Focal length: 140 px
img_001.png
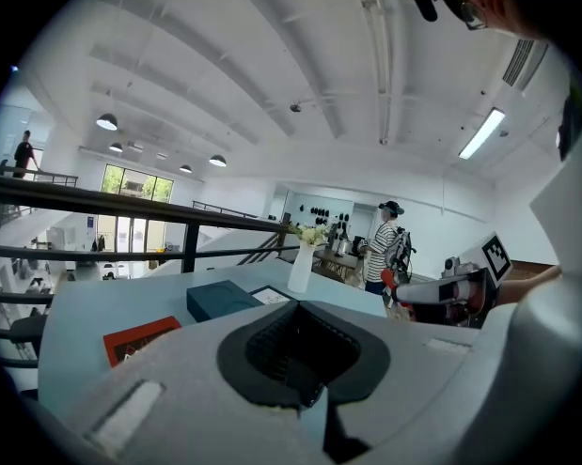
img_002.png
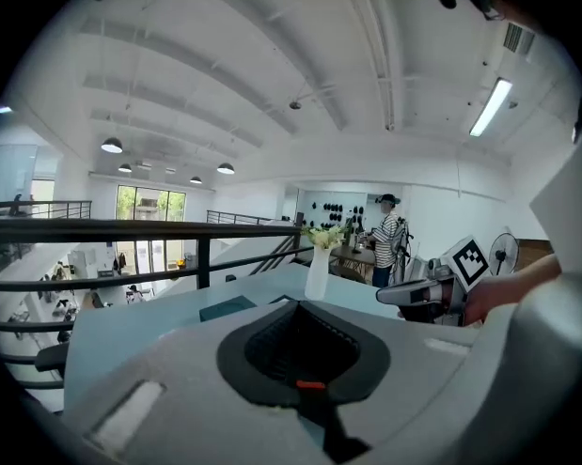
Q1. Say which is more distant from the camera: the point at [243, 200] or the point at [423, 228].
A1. That's the point at [243, 200].

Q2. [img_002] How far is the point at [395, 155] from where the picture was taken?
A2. The camera is 248 centimetres from the point at [395, 155].

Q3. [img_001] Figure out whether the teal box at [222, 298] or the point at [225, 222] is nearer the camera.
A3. The teal box at [222, 298], I think.

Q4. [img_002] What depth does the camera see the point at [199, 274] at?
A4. 63 centimetres.

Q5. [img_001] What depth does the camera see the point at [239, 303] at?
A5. About 35 centimetres from the camera.

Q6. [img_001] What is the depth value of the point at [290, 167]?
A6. 402 centimetres or so.

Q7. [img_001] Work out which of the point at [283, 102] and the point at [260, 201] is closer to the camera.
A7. The point at [283, 102] is nearer the lens.

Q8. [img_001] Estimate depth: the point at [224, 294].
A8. Its depth is about 37 centimetres.

